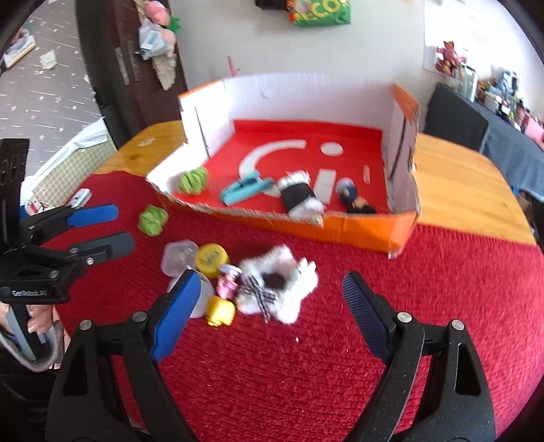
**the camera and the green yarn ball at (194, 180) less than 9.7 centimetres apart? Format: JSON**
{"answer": false}

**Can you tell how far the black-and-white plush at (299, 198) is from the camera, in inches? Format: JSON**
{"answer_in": 7.7}

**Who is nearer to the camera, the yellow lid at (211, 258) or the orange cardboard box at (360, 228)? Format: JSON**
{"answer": "orange cardboard box"}

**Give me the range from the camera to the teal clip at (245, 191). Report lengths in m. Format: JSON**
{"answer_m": 0.225}

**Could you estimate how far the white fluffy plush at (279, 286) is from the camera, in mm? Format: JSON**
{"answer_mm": 152}

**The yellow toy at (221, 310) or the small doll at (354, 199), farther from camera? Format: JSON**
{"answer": "small doll"}

